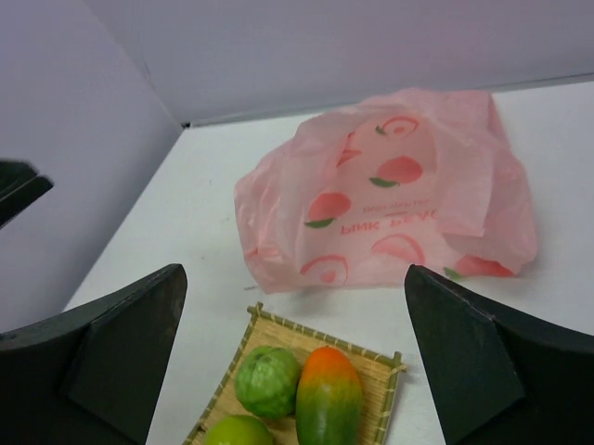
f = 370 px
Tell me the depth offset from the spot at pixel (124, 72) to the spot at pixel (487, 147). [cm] -49.8
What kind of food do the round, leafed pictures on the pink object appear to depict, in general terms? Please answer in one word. Fruit
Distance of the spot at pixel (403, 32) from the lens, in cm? 60.3
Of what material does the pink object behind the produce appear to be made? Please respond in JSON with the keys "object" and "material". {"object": "pink object", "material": "thin plastic"}
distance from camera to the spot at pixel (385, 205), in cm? 53.4
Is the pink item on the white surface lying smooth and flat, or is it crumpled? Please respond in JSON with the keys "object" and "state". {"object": "pink item", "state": "crumpled"}
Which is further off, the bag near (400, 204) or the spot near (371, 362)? bag
